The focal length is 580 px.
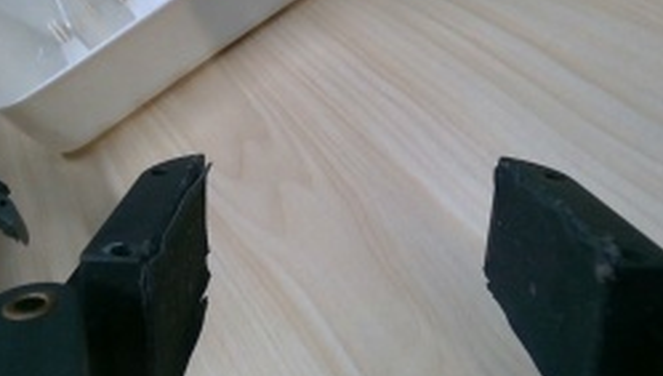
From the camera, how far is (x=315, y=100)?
0.274 meters

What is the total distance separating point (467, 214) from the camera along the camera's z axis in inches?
8.38

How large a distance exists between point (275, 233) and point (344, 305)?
0.046 metres

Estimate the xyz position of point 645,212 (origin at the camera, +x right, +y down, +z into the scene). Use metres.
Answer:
(0.100, 0.007, 0.192)

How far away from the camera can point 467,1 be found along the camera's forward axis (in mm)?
277

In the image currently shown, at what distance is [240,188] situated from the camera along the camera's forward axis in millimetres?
258

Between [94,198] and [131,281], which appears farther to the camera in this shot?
[94,198]

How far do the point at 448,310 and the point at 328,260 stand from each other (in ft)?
0.160

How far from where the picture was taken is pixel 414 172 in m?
0.231

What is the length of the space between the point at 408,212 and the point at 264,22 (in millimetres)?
160

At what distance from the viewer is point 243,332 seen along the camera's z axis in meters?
0.216

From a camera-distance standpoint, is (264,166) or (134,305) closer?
(134,305)

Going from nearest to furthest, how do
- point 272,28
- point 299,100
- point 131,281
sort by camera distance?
point 131,281
point 299,100
point 272,28

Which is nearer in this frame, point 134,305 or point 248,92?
point 134,305

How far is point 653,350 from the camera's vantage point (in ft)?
0.241

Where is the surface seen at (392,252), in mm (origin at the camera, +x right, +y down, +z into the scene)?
(22, 23, 214)

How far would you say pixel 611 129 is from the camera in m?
0.212

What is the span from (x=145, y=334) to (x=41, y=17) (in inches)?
14.76

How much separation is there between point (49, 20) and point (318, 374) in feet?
1.033

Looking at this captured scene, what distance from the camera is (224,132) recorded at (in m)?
0.282

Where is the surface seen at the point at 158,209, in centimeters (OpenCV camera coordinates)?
(-2.4, 0.3, 8.0)

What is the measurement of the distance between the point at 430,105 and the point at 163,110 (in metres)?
0.148

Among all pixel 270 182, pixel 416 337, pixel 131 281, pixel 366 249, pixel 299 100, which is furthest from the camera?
pixel 299 100
